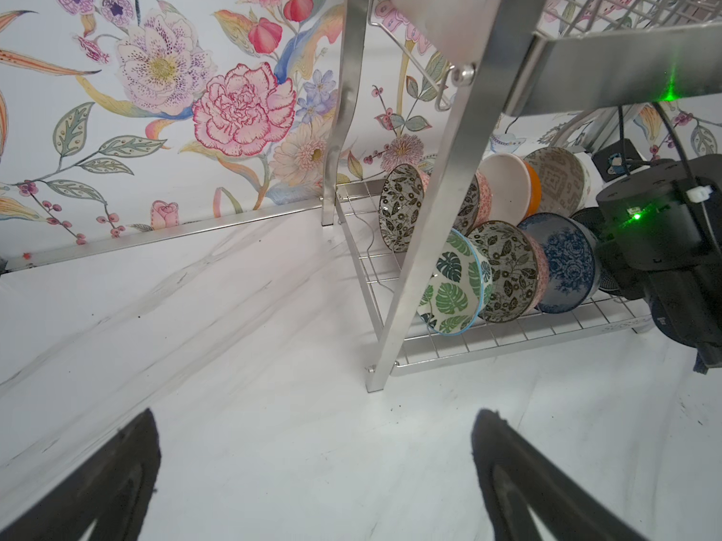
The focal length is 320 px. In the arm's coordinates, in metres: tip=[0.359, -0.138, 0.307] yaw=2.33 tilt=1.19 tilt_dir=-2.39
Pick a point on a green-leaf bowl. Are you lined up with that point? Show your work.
Green-leaf bowl: pixel (451, 291)
Spot straight below the gripper: (313, 511)
Error right in the picture ≈ 0.170 m
Error up in the picture ≈ 0.198 m
Picture right, in the arm's axes = (cos(yaw), sin(yaw)) = (cos(2.33), sin(2.33)) = (-0.688, 0.725)
Picture up, in the arm's axes = (-sin(yaw), cos(yaw)) = (-0.725, -0.688)
Move = error right · picture right + error up · picture up = 0.170 · (-0.688, 0.725) + 0.198 · (-0.725, -0.688) = (-0.261, -0.013) m
Goal = tip + move = (0.359, -0.138) + (-0.261, -0.013) = (0.098, -0.151) m
Distance to move = √((-0.261)² + (-0.013)²) = 0.261 m
Lined up (within 0.02 m)? 0.261 ≥ 0.02, so no
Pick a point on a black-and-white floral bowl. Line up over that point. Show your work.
Black-and-white floral bowl: pixel (506, 271)
Spot straight below the gripper: (313, 511)
Error right in the picture ≈ 0.225 m
Error up in the picture ≈ 0.201 m
Picture right, in the arm's axes = (cos(yaw), sin(yaw)) = (cos(2.33), sin(2.33)) = (-0.688, 0.725)
Picture up, in the arm's axes = (-sin(yaw), cos(yaw)) = (-0.725, -0.688)
Move = error right · picture right + error up · picture up = 0.225 · (-0.688, 0.725) + 0.201 · (-0.725, -0.688) = (-0.301, 0.025) m
Goal = tip + move = (0.359, -0.138) + (-0.301, 0.025) = (0.058, -0.113) m
Distance to move = √((-0.301)² + 0.025²) = 0.302 m
Already lined up (within 0.02 m)? 0.302 ≥ 0.02, so no
